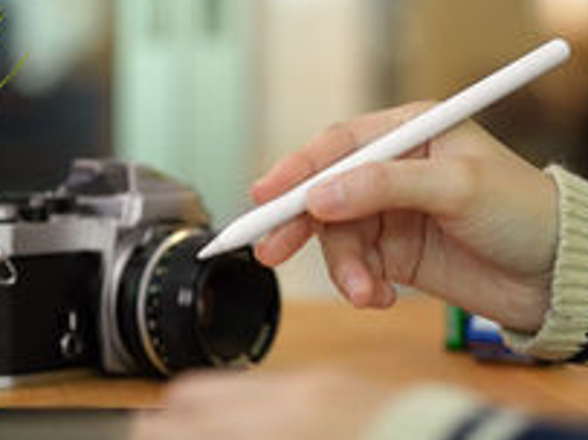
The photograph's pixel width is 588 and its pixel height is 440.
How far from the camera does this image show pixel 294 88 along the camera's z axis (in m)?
3.56

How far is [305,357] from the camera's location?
1.12 m

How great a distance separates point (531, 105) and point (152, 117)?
397 centimetres

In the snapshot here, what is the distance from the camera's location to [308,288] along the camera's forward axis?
3.15 metres

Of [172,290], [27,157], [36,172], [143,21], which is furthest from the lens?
[143,21]

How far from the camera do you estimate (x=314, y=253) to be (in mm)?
3455

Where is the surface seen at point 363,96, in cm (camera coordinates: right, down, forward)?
(20, -35, 498)

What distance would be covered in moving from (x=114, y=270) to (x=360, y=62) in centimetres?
410

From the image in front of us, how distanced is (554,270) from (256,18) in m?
1.97

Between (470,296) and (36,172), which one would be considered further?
(36,172)

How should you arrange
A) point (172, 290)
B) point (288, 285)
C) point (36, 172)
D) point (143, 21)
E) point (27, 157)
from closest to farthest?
point (172, 290) < point (36, 172) < point (27, 157) < point (143, 21) < point (288, 285)

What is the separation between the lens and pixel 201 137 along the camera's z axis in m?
2.75

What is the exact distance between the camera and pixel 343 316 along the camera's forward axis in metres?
1.31

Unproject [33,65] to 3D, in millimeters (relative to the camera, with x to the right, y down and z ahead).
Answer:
(-378, -225, 2579)

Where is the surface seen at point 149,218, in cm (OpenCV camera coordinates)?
(-8, 0, 103)

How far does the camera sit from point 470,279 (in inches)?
35.0

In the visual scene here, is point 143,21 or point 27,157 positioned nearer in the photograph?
point 27,157

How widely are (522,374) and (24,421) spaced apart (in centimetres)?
32

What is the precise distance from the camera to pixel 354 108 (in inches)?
173

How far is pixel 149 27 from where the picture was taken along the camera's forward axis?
106 inches

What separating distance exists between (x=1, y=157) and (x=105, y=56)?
3.40 ft

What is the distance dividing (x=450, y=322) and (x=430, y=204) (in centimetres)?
29

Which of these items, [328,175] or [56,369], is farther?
[56,369]
